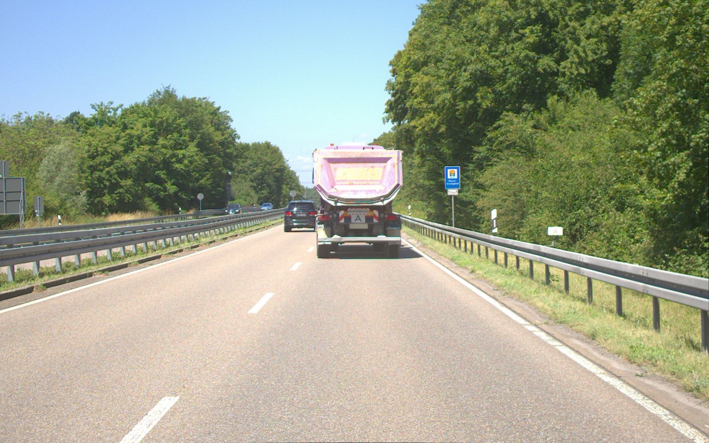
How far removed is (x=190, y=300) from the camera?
795 inches

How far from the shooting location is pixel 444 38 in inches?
2353

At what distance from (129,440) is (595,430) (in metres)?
3.09

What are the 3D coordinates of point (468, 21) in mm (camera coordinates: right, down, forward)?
(5367, -8931, 58222)

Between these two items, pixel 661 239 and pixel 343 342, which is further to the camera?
pixel 661 239

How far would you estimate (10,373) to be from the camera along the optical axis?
11.5 meters

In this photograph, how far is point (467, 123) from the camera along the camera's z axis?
2286 inches

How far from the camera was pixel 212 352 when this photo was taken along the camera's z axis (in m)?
13.1

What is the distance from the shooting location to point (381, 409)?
936 centimetres

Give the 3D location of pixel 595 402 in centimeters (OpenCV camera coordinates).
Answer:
(185, 140, 960)

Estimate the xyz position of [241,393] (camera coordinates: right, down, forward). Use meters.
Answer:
(-0.89, 1.41, 10.20)

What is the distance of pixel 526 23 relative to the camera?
164 feet

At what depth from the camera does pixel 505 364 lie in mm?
12037

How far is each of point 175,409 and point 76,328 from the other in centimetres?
655

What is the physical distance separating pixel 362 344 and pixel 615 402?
4551 millimetres

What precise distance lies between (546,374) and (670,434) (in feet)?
9.76

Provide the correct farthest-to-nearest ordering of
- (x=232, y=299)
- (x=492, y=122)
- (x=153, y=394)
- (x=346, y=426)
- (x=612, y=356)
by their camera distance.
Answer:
(x=492, y=122) > (x=232, y=299) > (x=612, y=356) > (x=153, y=394) > (x=346, y=426)

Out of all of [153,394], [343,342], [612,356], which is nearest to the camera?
[153,394]

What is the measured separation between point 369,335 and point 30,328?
14.1 ft

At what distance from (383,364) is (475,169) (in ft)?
158

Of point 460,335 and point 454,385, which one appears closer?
point 454,385

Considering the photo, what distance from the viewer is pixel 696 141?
22469mm

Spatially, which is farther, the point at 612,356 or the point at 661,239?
the point at 661,239
